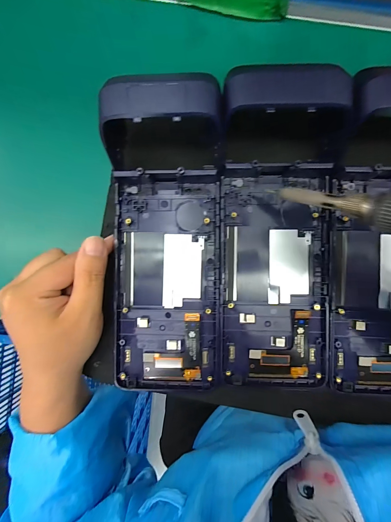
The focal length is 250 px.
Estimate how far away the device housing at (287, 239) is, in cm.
19.0
